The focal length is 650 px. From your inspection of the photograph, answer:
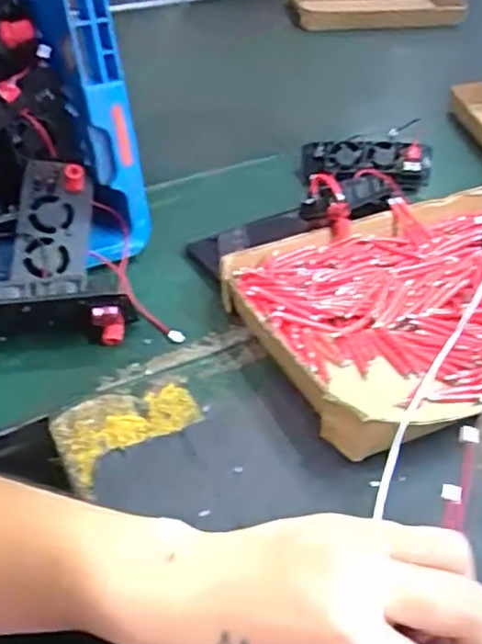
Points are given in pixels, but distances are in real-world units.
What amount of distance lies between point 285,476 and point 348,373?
97 millimetres

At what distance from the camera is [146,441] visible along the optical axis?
43.7 centimetres

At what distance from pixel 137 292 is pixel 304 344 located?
0.173 metres

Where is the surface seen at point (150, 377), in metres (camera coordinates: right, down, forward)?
(-0.067, 0.041, 0.492)

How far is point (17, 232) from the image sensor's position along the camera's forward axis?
0.560 meters

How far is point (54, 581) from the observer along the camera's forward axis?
0.936 feet

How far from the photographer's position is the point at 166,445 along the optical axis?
0.435 meters

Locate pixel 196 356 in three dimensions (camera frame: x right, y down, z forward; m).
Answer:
(-0.034, 0.027, 0.507)

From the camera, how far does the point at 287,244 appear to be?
0.568 meters

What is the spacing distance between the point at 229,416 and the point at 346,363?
3.75 inches

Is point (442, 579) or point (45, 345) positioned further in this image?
point (45, 345)

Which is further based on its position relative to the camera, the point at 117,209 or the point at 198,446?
the point at 117,209

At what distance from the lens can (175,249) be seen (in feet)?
2.069

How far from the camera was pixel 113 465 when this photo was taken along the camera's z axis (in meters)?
0.419

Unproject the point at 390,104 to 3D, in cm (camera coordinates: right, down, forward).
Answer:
(31.3, -45.3, 134.5)

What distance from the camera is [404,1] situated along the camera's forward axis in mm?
1318

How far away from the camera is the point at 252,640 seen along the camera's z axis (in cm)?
24.7

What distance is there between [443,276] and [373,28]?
829mm

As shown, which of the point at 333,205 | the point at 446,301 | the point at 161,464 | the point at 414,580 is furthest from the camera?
the point at 333,205

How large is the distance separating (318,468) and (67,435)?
0.172 m

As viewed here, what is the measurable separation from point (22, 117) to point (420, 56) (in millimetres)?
902

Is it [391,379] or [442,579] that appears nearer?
[442,579]

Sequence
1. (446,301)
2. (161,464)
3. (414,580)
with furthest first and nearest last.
(446,301)
(161,464)
(414,580)
